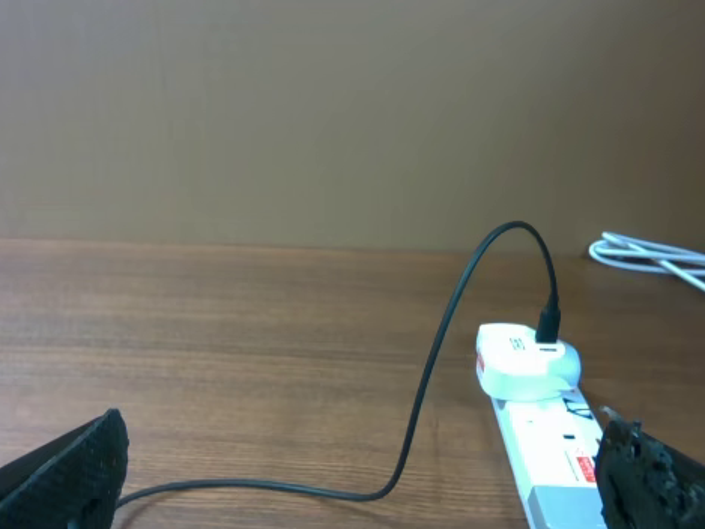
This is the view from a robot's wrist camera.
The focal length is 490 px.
Q: Distance of the point at column 686, row 429 relative to the point at column 287, row 349?
[A] 32.2 centimeters
[B] 49.7 centimeters
A: A
Q: Estimate the camera's range to the point at column 627, row 343.
[A] 45.8 centimeters
[B] 23.9 centimeters
A: A
Q: Straight-line distance, the point at column 283, row 206 to the point at column 157, row 136?
[A] 8.3 centimeters
[B] 17.1 centimeters
A: B
Q: Range to the point at column 121, row 359?
[A] 19.9 centimeters
[B] 9.5 centimeters
[C] 41.7 centimeters
A: C
Q: How far would I have to move to get from the point at column 627, row 343 to the point at column 121, row 359 in a straight line?
[A] 183.1 centimeters
[B] 91.9 centimeters
[C] 364.5 centimeters
[D] 46.2 centimeters
A: D
